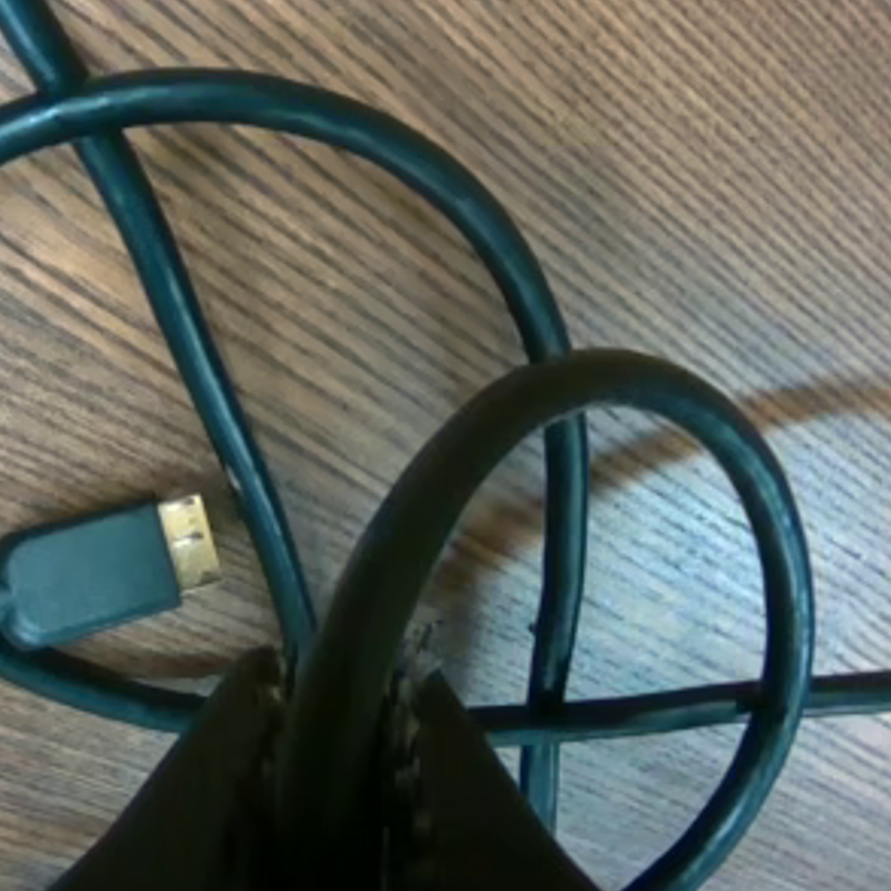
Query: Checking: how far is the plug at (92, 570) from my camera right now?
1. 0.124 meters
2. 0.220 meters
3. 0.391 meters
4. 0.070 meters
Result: 1
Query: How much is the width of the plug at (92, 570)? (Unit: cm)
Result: 1.4 centimeters.
